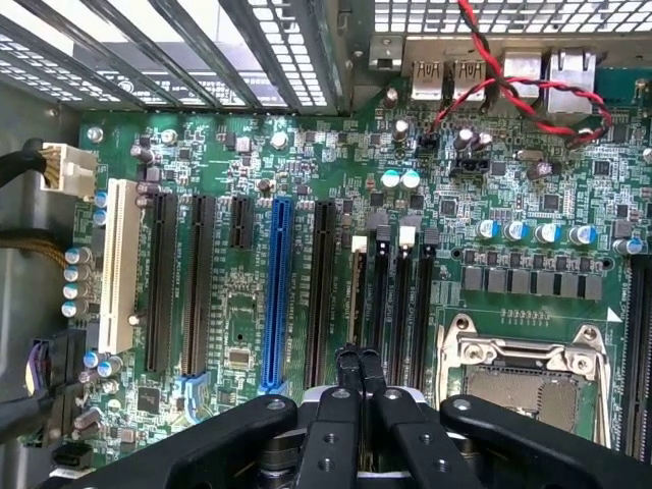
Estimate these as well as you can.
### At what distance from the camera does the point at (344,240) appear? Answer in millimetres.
196

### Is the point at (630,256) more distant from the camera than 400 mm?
nope

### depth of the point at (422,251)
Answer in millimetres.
177

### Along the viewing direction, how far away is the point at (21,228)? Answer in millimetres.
188

